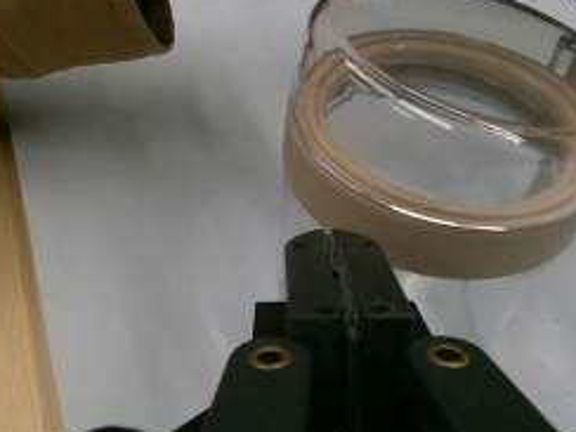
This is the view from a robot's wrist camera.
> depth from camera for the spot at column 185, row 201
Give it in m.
0.228 m
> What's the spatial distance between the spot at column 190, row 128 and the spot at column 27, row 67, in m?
0.077 m
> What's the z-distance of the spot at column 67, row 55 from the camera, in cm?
22.1 cm
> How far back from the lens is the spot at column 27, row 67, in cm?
22.3 cm
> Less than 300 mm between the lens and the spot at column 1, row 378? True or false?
true
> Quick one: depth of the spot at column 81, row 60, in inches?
8.9 in
